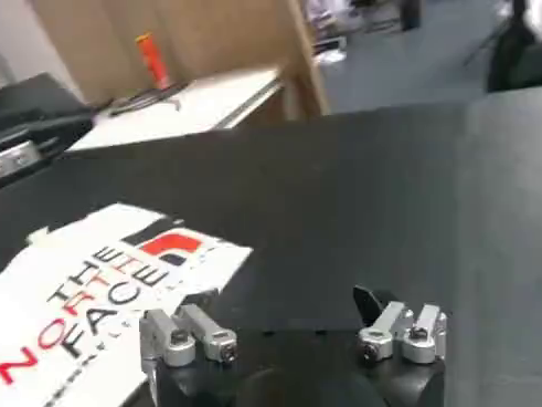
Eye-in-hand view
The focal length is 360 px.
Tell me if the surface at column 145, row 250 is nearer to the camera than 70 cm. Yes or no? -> yes
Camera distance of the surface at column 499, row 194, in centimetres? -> Maybe 31.8 cm.
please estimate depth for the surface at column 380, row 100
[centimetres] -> The surface at column 380, row 100 sits about 304.3 cm away.
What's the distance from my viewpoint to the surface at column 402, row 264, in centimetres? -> 28.5 cm or so.
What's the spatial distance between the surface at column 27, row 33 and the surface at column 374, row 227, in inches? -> approx 103.3 in
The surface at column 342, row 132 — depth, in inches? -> Roughly 21.5 in.
